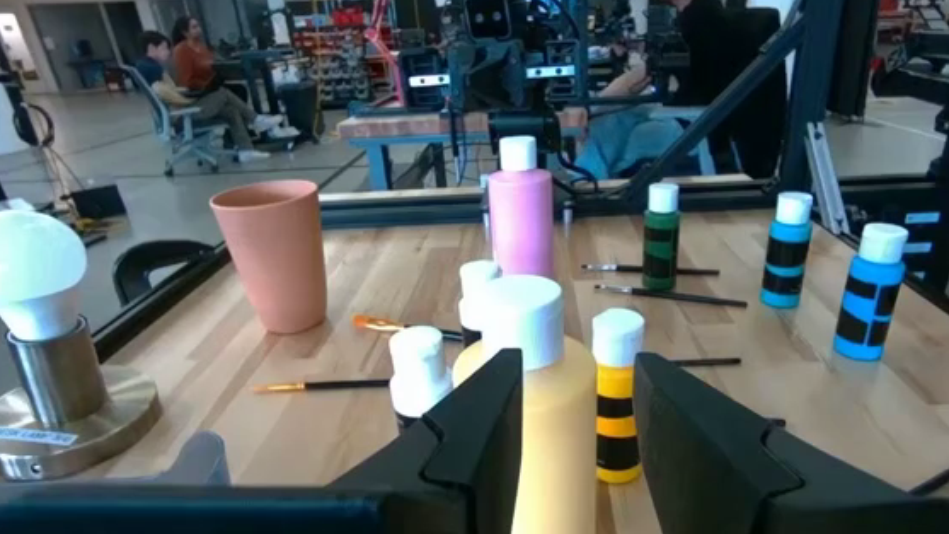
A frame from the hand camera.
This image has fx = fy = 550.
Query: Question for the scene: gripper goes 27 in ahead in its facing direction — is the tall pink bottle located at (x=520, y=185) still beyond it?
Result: Nope.
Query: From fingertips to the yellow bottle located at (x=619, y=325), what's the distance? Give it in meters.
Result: Something like 0.178 m.
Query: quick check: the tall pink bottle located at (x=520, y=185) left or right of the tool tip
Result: My answer: left.
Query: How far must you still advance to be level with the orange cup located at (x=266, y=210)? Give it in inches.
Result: Something like 13.0 in.
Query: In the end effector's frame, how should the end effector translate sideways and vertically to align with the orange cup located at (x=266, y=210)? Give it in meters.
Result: The sideways and vertical offset from the gripper's axis to the orange cup located at (x=266, y=210) is 0.219 m to the left and 0.034 m down.
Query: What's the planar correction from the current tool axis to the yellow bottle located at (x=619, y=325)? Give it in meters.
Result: Move the gripper 0.035 m to the right and 0.058 m down.
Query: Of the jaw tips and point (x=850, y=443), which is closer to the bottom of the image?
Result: Point (x=850, y=443) is nearer the bottom of the image than the jaw tips.
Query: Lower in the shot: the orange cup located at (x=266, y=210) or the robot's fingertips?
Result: The robot's fingertips are lower in the shot.
